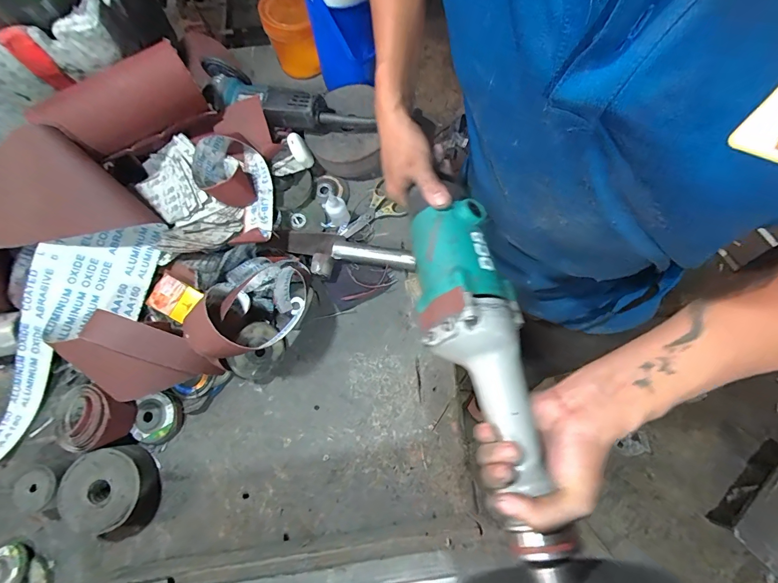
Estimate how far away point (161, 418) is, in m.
0.535
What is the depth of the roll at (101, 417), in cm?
52.6
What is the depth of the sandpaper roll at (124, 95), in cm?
56.8
